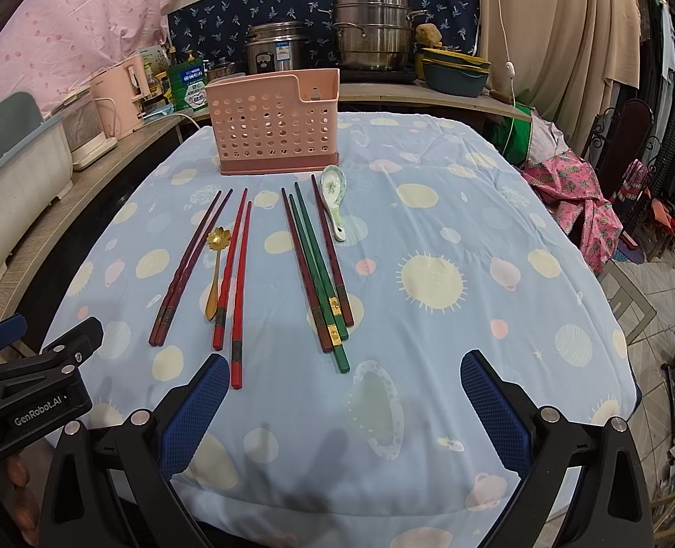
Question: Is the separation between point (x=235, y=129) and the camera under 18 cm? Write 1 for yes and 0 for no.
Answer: 0

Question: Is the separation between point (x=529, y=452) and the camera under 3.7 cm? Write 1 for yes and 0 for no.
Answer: 0

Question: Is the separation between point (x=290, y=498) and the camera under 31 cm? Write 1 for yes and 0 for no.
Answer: 1

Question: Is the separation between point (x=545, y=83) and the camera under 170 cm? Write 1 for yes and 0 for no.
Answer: 1

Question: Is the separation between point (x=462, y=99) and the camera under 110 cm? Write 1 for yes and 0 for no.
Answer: 1

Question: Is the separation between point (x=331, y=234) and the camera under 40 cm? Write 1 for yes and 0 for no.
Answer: 1

